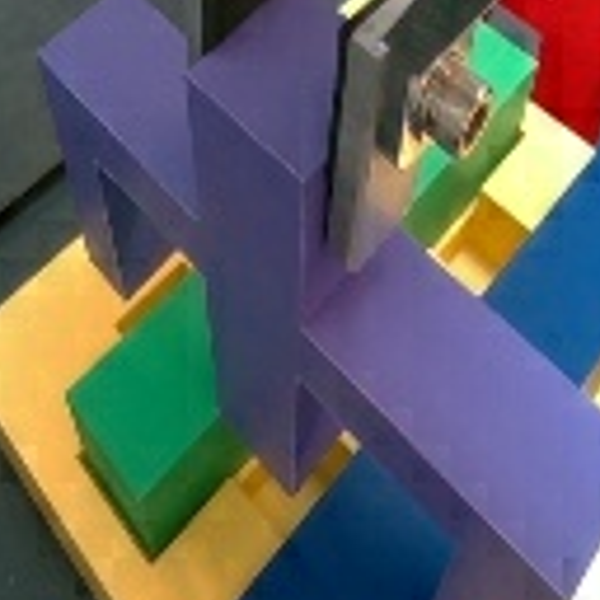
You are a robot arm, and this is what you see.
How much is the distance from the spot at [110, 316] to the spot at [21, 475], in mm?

60mm

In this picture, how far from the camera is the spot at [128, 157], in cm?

17.6cm

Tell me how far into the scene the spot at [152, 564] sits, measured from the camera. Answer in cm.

22.5cm

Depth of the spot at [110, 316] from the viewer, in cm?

26.5cm

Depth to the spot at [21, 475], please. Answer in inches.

10.8in

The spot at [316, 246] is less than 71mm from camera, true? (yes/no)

No

